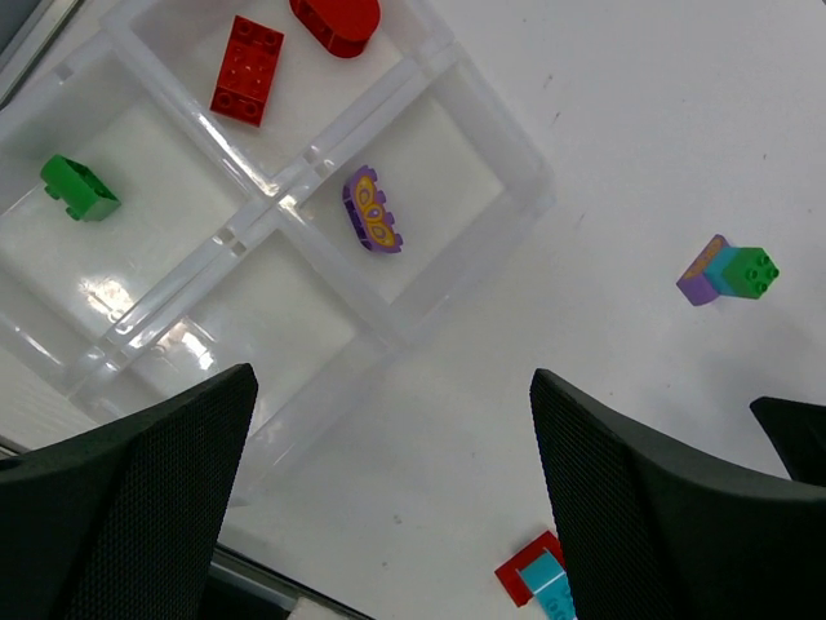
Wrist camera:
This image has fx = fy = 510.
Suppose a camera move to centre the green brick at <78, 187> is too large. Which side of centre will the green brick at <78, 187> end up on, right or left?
right
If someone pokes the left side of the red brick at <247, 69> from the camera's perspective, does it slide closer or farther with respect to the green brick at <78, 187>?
farther
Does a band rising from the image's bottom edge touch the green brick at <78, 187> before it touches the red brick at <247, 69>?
yes
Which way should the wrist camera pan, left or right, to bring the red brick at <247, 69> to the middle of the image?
left
